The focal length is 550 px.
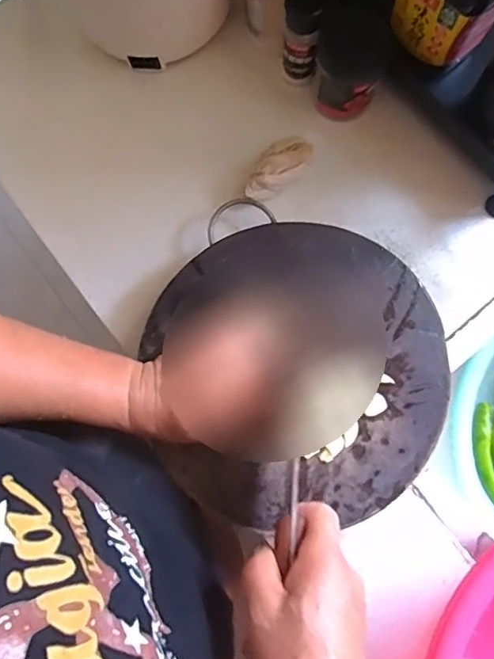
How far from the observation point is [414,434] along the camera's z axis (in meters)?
0.455

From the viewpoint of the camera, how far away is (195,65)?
0.556m

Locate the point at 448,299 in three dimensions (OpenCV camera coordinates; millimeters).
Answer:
(191, -29, 511)

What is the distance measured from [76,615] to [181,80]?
49.5 cm

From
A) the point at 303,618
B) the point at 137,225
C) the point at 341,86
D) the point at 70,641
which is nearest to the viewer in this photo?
the point at 70,641

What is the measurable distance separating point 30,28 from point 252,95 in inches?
10.12

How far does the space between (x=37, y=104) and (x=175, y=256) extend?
0.241 m

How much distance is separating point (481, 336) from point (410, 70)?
0.273 meters

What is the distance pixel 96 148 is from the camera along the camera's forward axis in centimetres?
56.0

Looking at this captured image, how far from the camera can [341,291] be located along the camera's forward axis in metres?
0.474

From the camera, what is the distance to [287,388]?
15.90 inches

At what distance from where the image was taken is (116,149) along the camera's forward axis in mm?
558

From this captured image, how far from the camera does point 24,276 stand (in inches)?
56.37

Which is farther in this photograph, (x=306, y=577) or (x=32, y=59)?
(x=32, y=59)

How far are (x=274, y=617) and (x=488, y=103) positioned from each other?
0.438 metres

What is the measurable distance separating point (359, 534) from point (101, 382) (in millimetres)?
262

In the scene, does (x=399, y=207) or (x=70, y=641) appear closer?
(x=70, y=641)

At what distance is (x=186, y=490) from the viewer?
17.82 inches

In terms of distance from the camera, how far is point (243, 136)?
0.540m

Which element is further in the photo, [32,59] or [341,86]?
[32,59]

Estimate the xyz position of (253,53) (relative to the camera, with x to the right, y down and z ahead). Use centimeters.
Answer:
(0.7, -29.0, 55.0)

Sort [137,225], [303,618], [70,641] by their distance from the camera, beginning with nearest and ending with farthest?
[70,641] → [303,618] → [137,225]

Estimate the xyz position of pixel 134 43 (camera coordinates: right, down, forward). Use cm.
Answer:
(-11.8, -29.9, 55.0)
